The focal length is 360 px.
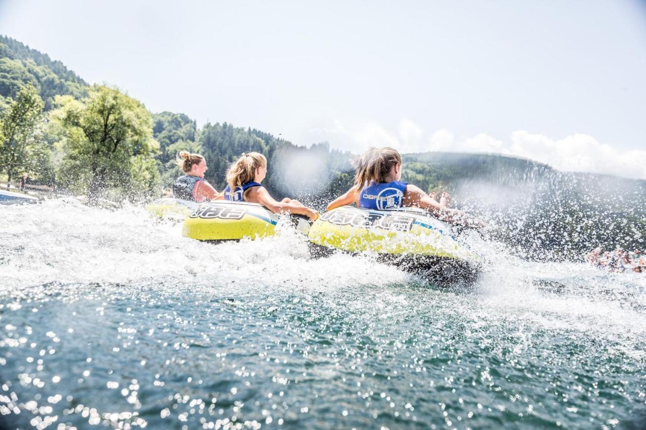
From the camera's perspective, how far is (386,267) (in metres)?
5.48

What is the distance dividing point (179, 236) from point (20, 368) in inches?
211

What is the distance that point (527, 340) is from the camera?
3.00 m

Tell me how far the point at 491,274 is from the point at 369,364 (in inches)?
172

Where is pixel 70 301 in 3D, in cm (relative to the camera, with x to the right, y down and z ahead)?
(-189, 65, 270)

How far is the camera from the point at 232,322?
8.93 ft

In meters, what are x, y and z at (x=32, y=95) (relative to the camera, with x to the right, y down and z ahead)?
(-24.77, -10.22, 30.70)

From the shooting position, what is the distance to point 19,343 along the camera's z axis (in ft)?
6.48

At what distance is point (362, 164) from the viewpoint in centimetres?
682

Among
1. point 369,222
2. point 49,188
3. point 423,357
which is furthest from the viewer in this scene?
point 49,188

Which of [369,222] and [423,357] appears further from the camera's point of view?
[369,222]

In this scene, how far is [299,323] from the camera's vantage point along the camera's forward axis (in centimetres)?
283

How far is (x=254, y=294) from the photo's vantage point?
11.7 ft

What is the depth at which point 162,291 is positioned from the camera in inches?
130

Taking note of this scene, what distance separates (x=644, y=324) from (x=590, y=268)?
45.6 ft

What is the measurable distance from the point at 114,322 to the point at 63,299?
63cm

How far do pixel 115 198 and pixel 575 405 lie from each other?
35385mm

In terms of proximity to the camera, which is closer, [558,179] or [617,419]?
[617,419]

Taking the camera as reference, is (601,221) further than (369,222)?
Yes

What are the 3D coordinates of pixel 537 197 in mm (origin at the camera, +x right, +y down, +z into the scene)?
(44017, -3517, 73938)

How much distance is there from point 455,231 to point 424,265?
41.8 inches

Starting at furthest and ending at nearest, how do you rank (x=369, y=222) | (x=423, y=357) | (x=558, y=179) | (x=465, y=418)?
(x=558, y=179)
(x=369, y=222)
(x=423, y=357)
(x=465, y=418)

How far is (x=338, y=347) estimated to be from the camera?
2.43m
